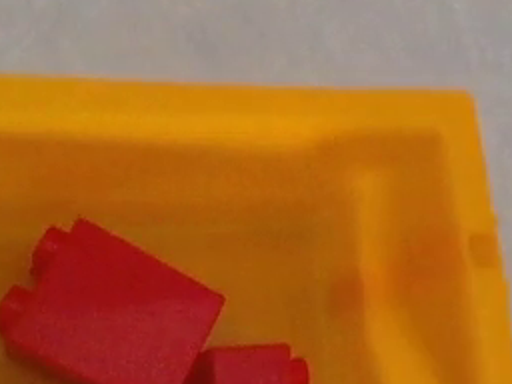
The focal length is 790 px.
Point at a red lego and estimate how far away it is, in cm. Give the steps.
Pixel: (115, 321)
Opposite edges: (33, 278), (194, 358)
Span in the image = sqrt((194 - 33)^2 + (358 - 278)^2) = 180 px
True span: about 3.9 cm
Depth = focal length * true span / span in the image = 790 * 3.9 / 180 = 17.1 cm
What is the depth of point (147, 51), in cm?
22.5
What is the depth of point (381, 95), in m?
0.162
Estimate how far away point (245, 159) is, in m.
0.166
